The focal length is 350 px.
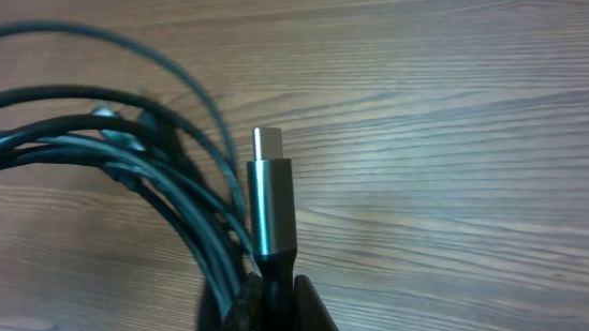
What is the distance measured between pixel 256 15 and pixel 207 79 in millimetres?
92

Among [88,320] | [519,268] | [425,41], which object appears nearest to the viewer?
[519,268]

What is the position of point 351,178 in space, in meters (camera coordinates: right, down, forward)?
(0.056, 0.013, 0.347)

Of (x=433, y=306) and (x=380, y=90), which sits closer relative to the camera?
(x=433, y=306)

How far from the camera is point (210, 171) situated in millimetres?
385

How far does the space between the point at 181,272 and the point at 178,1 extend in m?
0.321

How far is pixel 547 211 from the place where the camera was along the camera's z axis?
0.998 ft

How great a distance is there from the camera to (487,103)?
325mm

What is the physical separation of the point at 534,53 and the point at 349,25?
0.574 feet

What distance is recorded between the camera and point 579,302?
0.292m

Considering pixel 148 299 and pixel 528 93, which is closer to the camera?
pixel 528 93

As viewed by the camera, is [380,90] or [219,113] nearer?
[380,90]

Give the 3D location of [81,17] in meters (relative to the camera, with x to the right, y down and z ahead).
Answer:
(-0.284, -0.197, 0.454)

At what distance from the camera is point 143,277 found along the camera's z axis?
0.390m

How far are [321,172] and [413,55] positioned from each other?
0.149 m

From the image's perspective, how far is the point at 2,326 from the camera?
1.413 feet

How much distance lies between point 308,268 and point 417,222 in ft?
0.376

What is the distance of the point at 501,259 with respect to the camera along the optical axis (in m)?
0.309

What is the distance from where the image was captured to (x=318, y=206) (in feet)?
1.156

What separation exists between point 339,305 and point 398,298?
56 mm

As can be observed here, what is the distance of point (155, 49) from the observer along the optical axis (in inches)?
16.52

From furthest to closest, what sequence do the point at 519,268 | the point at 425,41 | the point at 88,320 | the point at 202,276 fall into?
the point at 88,320 > the point at 202,276 > the point at 425,41 > the point at 519,268

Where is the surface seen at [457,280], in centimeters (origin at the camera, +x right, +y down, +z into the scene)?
(14.7, 10.4, 31.5)
